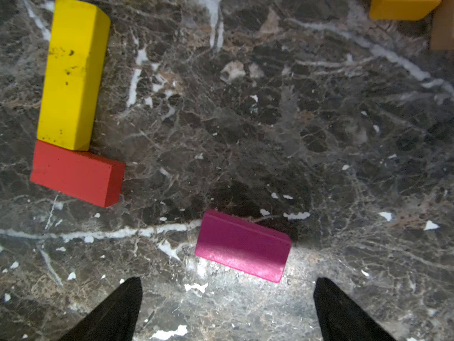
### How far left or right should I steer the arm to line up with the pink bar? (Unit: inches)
Right by 0.4 inches

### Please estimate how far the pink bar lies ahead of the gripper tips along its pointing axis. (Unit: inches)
About 1.2 inches

